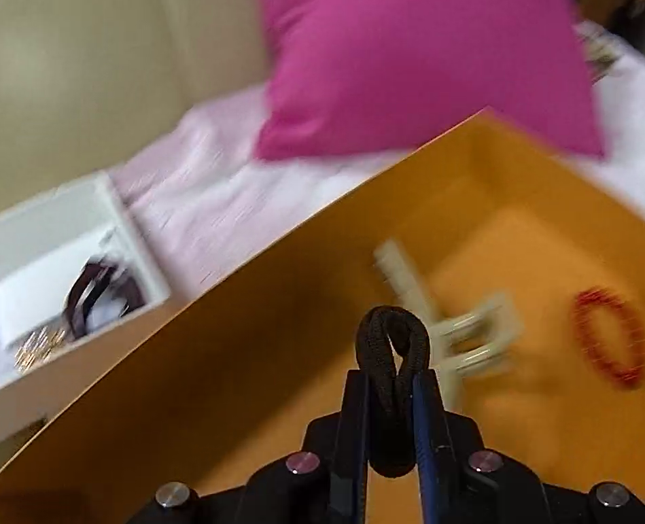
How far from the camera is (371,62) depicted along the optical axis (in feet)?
0.897

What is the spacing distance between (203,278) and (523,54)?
0.322 metres

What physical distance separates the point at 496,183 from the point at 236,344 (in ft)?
0.727

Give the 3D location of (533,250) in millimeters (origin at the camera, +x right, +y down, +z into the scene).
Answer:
(146, -9, 263)

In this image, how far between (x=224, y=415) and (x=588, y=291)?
0.762 ft

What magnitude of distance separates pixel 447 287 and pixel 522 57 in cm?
23.6

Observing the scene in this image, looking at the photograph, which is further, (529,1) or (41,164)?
(529,1)

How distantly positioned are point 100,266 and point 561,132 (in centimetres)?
42.8

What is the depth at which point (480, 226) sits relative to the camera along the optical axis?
0.895 feet

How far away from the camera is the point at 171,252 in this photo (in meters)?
0.253

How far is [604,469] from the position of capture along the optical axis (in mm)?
163

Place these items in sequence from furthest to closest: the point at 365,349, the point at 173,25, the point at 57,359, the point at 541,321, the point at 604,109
the point at 604,109, the point at 173,25, the point at 541,321, the point at 57,359, the point at 365,349

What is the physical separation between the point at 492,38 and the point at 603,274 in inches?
8.29

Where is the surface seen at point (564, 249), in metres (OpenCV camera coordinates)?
(0.174, -0.010, 0.266)

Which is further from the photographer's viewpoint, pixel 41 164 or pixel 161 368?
pixel 41 164

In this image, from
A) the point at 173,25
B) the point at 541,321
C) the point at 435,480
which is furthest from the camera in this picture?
the point at 173,25

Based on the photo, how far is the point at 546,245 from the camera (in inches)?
10.51

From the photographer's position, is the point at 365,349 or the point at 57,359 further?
the point at 57,359

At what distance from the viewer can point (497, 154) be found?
0.279m

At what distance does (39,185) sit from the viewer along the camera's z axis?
0.278 m

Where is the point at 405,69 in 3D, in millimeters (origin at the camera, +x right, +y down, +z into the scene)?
(56, -141, 278)

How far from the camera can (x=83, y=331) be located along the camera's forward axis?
7.68 inches

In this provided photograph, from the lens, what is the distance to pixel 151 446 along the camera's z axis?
0.582ft
